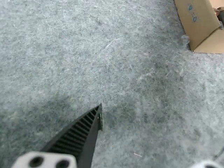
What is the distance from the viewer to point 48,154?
0.242 ft

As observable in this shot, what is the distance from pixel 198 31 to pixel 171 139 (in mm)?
150

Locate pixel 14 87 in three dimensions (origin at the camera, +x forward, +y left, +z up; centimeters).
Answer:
(16.1, 10.0, -0.3)

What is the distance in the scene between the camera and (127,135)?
16.1cm

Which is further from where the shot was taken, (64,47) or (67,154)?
(64,47)

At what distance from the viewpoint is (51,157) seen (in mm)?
72

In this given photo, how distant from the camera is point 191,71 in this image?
0.699 ft

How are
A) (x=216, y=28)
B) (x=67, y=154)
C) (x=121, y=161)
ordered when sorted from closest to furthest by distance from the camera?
(x=67, y=154) → (x=121, y=161) → (x=216, y=28)

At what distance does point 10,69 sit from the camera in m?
0.17

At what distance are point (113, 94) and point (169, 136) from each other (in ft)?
0.24

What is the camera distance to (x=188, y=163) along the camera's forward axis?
0.16 m

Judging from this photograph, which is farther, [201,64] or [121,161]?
[201,64]

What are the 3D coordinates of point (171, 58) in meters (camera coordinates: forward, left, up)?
(0.217, -0.081, 0.036)

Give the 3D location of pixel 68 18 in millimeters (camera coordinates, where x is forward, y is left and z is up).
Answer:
(216, 60, 89)

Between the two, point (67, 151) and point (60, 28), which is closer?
point (67, 151)

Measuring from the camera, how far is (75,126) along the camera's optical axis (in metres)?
0.10

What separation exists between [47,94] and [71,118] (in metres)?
0.04

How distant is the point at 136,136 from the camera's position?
162mm

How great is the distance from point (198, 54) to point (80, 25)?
0.17 meters

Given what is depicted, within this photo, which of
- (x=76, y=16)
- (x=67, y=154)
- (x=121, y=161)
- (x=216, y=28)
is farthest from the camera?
(x=76, y=16)

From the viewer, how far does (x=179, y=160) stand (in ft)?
0.52

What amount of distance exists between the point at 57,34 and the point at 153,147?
174 millimetres

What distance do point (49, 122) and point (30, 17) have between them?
5.57 inches
